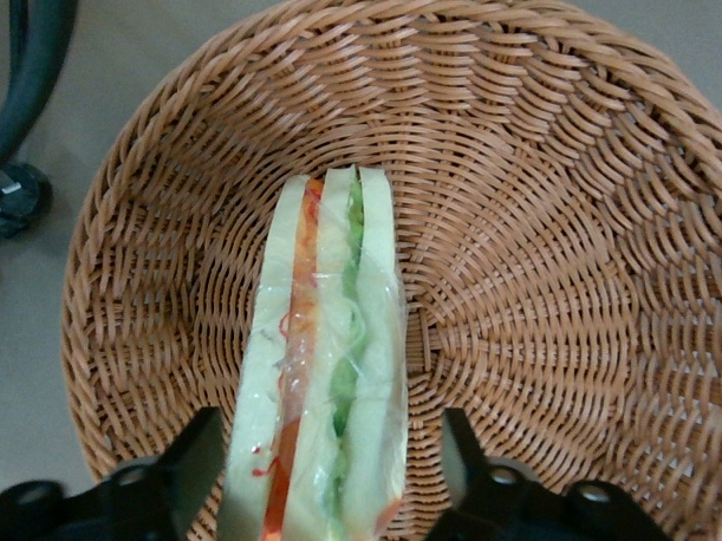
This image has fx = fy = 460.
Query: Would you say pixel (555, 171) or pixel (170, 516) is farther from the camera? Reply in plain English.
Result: Pixel (555, 171) lies farther out.
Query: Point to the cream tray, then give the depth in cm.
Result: I can't tell, because I don't see any cream tray.
